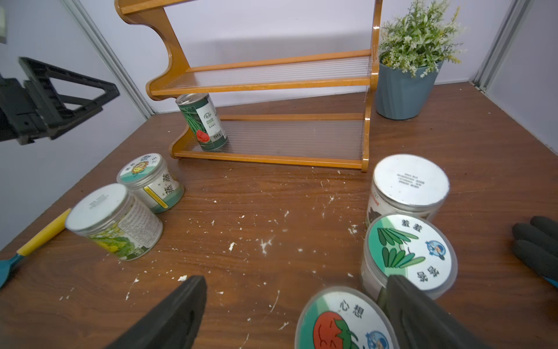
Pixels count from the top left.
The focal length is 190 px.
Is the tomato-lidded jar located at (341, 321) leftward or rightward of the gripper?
right

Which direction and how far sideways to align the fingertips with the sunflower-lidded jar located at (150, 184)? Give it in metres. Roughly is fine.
left by 0.26m

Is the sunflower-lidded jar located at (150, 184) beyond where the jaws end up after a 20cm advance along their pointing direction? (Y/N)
Y

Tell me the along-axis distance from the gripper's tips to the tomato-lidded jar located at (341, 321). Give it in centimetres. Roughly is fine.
4cm

